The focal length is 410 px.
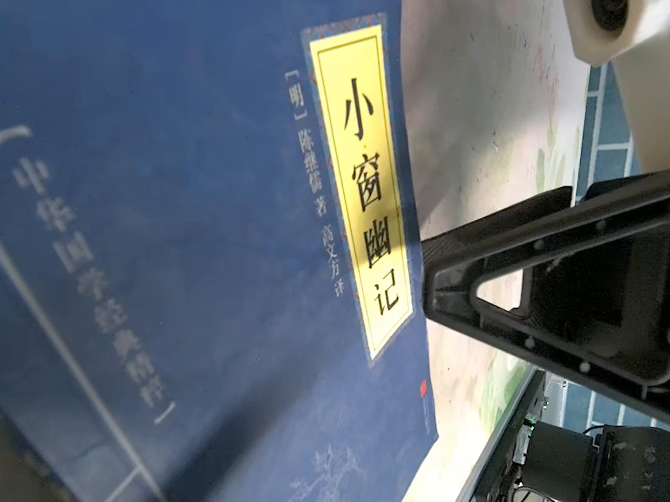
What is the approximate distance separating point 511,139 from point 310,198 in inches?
8.65

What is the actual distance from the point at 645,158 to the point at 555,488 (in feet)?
1.029

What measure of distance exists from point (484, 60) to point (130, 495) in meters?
0.234

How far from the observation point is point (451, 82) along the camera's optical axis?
0.197 m

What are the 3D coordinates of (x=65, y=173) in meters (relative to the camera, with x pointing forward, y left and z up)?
(0.068, 0.042, 0.011)

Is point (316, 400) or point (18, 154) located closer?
point (18, 154)

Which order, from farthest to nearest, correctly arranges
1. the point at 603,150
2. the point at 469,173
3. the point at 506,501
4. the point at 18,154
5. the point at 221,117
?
1. the point at 603,150
2. the point at 506,501
3. the point at 469,173
4. the point at 221,117
5. the point at 18,154

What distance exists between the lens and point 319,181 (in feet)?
0.351

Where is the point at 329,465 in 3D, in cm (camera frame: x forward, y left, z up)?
(12.7, 0.2, -6.7)

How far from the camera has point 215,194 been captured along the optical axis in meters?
0.086

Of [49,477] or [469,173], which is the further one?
[469,173]

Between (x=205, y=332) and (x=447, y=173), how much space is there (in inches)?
5.97

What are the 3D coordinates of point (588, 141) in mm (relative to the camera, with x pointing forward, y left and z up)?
(556, -337, 130)

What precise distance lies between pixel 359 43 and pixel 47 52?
70 millimetres

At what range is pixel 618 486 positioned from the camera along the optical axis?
0.299 m

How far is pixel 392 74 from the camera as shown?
123mm

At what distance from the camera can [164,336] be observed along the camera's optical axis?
81mm

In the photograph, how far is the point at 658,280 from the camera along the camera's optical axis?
3.97 inches

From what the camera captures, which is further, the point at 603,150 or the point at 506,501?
the point at 603,150

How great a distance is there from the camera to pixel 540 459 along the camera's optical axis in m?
0.349

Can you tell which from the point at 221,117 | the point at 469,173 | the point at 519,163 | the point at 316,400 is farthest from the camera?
the point at 519,163

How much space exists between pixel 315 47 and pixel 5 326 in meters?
0.080

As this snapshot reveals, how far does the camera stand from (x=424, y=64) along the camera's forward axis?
0.176 m
